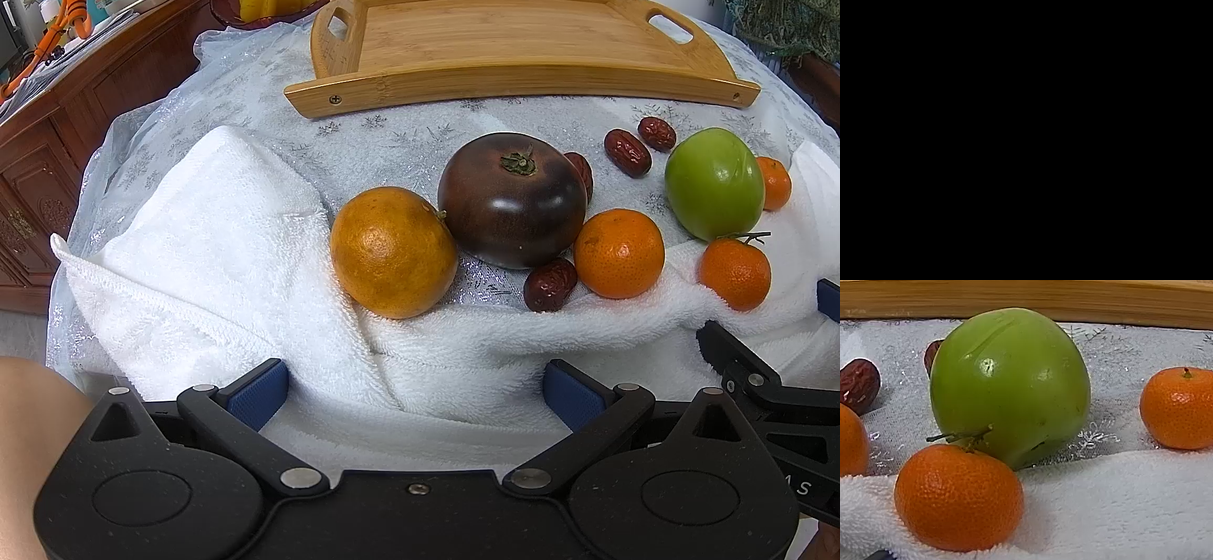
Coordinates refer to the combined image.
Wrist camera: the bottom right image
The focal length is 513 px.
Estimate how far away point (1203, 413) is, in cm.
18.5
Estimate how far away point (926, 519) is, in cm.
14.0
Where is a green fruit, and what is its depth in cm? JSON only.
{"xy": [1011, 387], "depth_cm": 15.7}
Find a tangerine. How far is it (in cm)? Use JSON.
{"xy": [960, 497], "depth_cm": 13.9}
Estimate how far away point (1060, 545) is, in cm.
14.7
